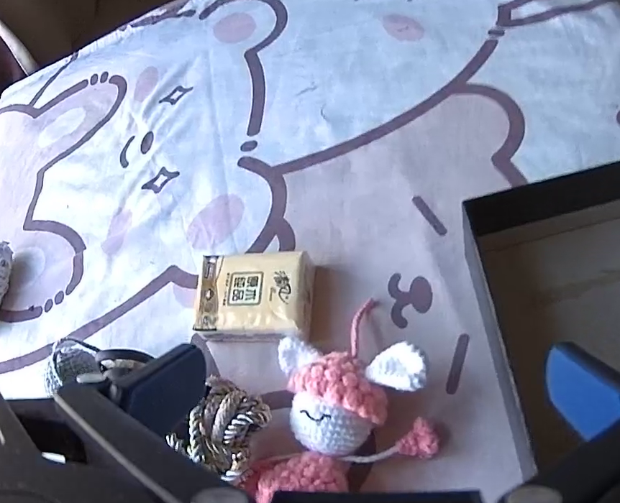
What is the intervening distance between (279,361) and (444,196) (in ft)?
0.509

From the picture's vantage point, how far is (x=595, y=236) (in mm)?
307

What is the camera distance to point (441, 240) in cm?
34.2

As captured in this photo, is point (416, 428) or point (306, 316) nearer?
point (416, 428)

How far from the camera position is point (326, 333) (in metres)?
0.338

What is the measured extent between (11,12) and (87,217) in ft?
1.225

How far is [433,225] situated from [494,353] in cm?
9.9

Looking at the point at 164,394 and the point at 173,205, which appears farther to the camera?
the point at 173,205

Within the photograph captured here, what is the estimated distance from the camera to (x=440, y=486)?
278 mm

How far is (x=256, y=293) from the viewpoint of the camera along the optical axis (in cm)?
33.6

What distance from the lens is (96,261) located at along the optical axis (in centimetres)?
42.6

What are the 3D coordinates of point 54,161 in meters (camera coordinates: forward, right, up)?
(0.512, -0.271, 0.089)

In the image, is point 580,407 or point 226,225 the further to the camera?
point 226,225

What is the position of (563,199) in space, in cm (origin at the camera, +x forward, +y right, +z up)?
(28.1, 14.4, 2.9)

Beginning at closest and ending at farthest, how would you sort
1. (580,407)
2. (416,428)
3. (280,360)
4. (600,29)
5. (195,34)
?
1. (580,407)
2. (416,428)
3. (280,360)
4. (600,29)
5. (195,34)

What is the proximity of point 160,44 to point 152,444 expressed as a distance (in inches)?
21.48

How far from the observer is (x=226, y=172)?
42.3cm

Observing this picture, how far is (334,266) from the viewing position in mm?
357

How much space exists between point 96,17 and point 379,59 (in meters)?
0.799

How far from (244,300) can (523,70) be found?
27.7 cm

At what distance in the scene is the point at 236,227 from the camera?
39.6 cm

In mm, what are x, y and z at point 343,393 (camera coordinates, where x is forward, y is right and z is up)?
(271, 16, -74)

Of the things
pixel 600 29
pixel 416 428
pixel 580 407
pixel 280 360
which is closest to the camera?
pixel 580 407
